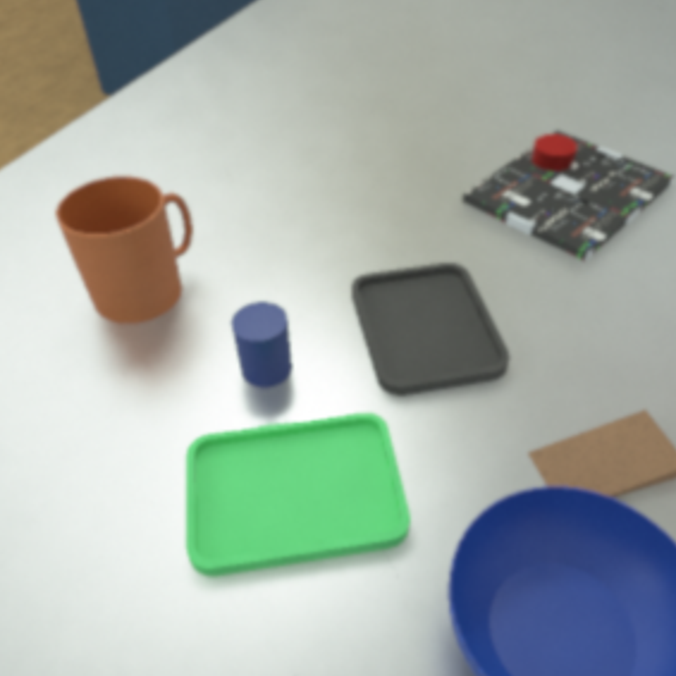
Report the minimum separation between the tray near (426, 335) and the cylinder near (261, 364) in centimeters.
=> Approx. 7.1 cm
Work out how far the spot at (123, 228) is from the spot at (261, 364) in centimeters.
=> Approx. 23.5 cm
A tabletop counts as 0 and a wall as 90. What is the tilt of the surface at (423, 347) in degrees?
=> Approx. 0 deg
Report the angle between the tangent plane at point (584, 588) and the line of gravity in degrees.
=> Approx. 89 deg
